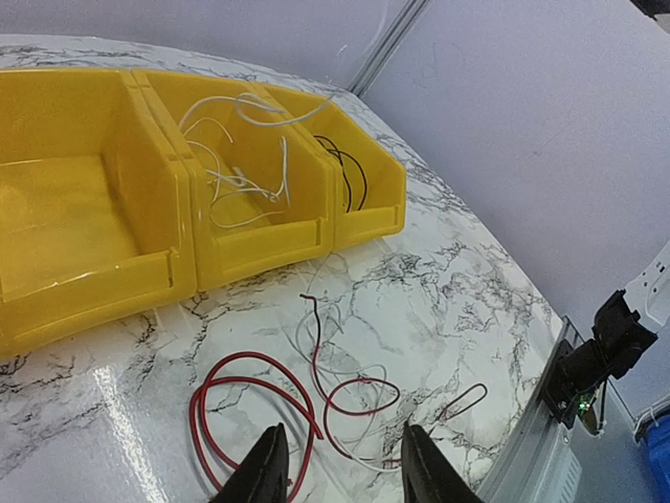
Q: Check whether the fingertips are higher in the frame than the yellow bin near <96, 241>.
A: No.
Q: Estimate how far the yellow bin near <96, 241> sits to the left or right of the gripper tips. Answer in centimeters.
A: Approximately 16.2cm to the left.
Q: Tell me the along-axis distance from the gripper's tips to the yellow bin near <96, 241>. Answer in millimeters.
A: It's 119mm.
